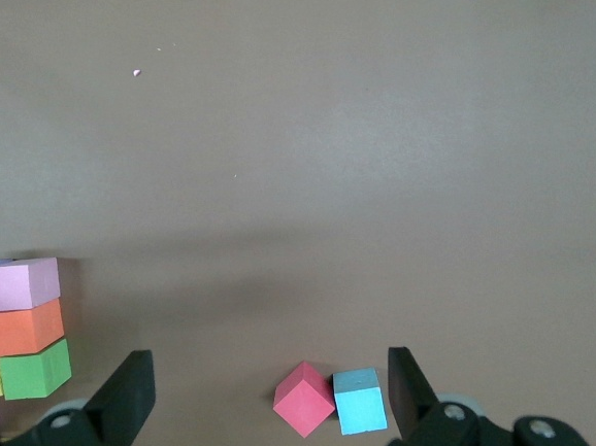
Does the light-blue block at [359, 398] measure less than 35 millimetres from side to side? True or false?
false
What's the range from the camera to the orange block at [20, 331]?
528 millimetres
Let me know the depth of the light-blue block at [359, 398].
527 millimetres
